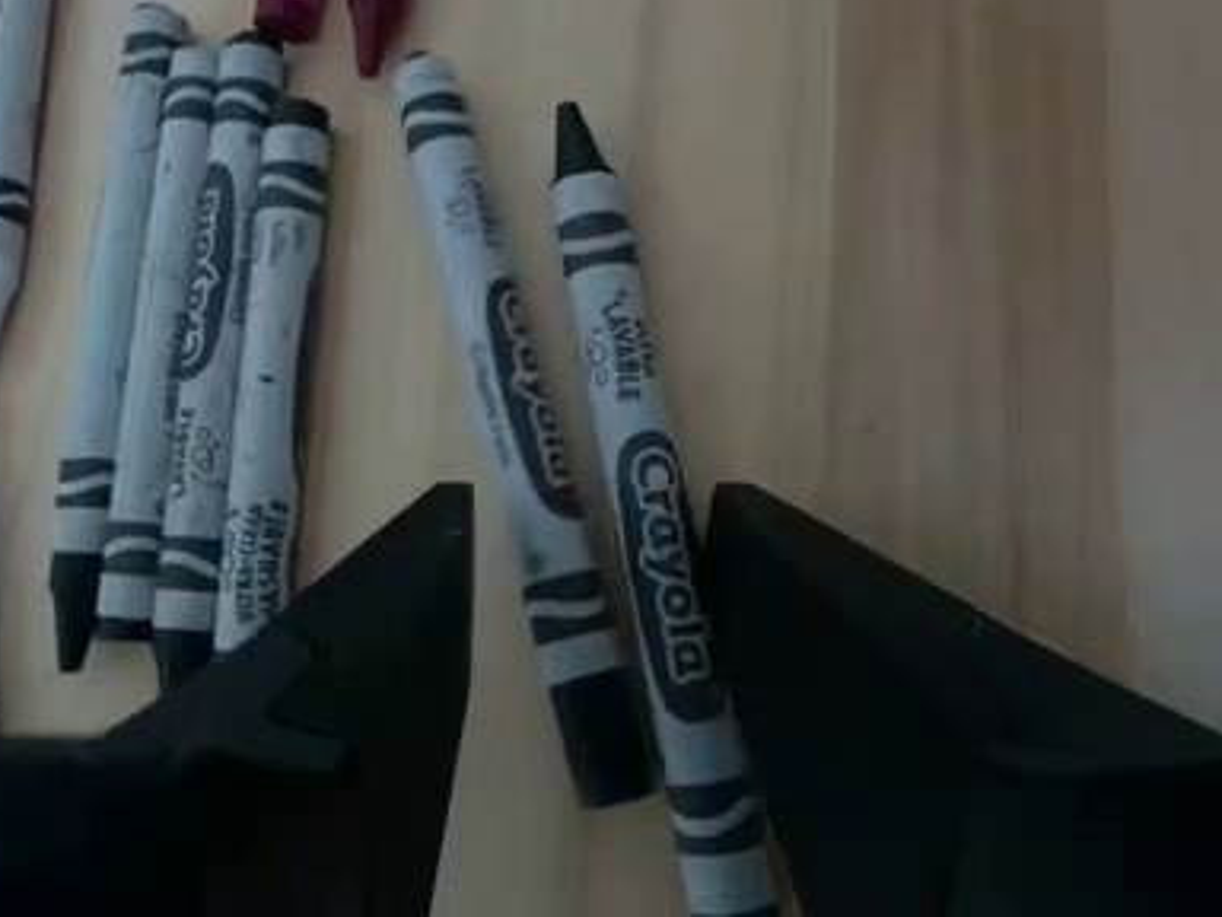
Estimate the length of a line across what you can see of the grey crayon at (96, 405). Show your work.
Physical size ≈ 8.7 cm
Opposite edges: (57, 650), (161, 9)
Size in the image = √((161 − 57)² + (650 − 9)²) = 649 px
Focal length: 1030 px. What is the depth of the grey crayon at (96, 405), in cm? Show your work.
Depth = focal length × physical size / size in the image = 1030 × 8.7 / 649 = 13.8 cm
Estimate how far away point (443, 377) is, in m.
0.125
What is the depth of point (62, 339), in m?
0.144
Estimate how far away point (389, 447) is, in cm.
12.5
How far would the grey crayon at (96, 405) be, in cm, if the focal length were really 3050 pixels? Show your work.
Depth = focal length × physical size / size in the image = 3050 × 8.7 / 649 = 40.9 cm
